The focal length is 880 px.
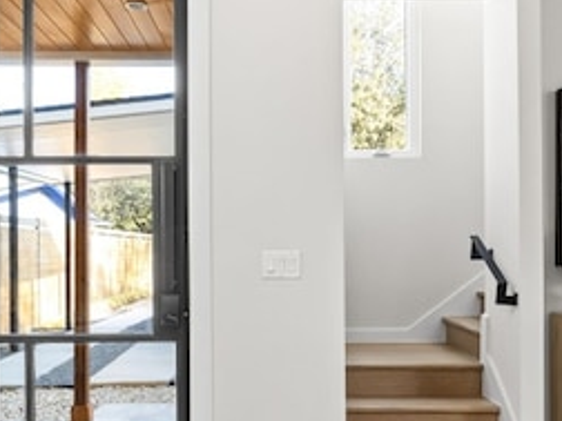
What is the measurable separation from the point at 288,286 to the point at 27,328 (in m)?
1.14

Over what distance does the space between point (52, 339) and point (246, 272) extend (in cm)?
88

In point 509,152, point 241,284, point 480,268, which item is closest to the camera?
point 241,284

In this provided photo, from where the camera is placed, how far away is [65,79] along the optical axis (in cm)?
380

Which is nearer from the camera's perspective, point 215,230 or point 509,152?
point 215,230

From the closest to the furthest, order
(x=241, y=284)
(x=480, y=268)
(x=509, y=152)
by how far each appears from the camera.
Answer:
(x=241, y=284) → (x=509, y=152) → (x=480, y=268)

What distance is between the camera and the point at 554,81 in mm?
5001

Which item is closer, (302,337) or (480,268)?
(302,337)

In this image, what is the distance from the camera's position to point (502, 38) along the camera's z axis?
15.5ft

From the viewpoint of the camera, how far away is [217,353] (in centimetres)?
373

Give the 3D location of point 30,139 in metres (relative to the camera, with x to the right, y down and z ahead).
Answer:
(-1.08, -0.30, 3.79)

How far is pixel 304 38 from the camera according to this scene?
3813 mm

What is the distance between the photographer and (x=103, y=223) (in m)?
3.78

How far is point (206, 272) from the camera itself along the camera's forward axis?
12.3 ft

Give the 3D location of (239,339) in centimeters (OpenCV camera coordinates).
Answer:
(-18, 56, 374)

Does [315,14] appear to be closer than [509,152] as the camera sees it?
Yes

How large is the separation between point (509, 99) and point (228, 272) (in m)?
1.83

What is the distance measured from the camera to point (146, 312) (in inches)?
148

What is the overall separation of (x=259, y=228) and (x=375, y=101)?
8.60ft

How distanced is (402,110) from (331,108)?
243 centimetres

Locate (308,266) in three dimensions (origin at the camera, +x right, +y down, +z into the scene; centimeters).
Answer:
(12, 24, 377)

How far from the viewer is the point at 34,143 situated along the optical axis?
149 inches

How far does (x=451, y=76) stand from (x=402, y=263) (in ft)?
4.36
